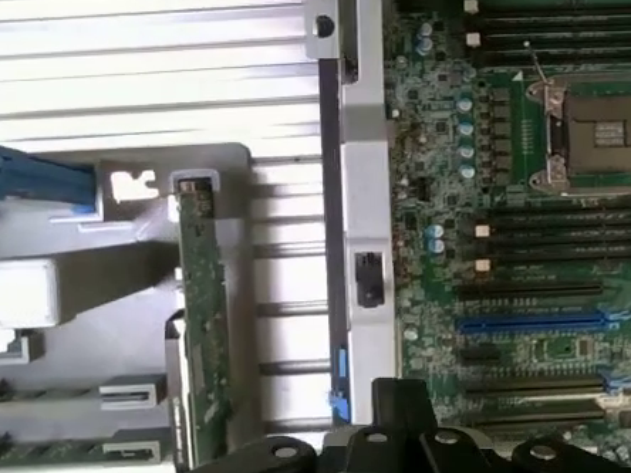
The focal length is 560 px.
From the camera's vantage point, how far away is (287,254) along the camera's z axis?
37.6cm

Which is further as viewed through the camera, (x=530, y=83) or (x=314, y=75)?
(x=314, y=75)

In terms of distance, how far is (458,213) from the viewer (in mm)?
346

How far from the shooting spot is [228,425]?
344 millimetres

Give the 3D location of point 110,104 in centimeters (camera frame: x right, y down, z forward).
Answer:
(-13.7, -8.9, 38.3)

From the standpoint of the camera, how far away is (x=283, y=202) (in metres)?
0.375

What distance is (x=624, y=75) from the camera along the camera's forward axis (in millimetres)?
334

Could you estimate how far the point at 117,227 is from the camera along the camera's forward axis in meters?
0.375

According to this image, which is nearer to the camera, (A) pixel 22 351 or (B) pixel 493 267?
(B) pixel 493 267

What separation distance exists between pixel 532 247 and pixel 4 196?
0.947 feet

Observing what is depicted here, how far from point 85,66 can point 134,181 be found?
8.6 cm

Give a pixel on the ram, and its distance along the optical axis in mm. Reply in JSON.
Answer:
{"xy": [40, 450], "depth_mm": 377}

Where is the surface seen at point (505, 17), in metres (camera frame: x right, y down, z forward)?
(0.118, -0.136, 0.336)

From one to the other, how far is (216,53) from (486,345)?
26.0cm

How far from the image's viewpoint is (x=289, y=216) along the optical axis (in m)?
0.375

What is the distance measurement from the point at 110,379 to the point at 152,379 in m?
0.032

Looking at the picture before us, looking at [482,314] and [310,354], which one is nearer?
[482,314]

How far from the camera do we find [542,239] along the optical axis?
1.119 ft
